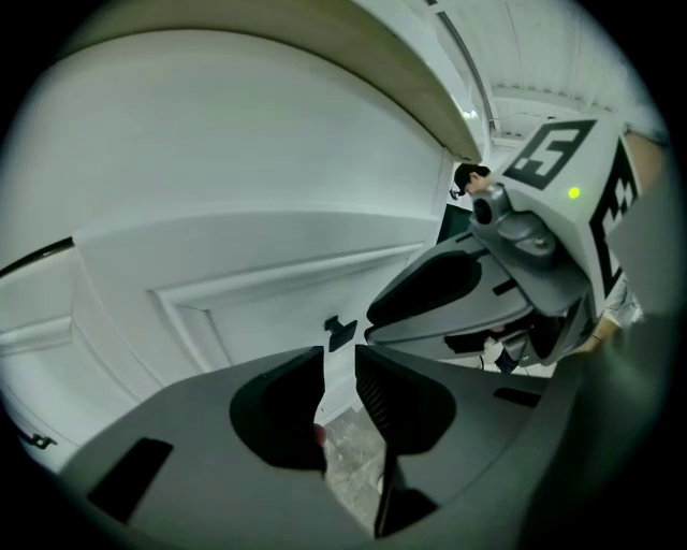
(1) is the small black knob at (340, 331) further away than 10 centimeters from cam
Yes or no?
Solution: yes
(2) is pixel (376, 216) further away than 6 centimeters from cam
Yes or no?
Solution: yes
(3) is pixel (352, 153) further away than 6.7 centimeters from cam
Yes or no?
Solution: yes
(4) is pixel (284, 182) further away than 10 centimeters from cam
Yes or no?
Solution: no
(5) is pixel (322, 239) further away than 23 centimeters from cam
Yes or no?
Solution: no
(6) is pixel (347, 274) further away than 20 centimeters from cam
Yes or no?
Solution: no
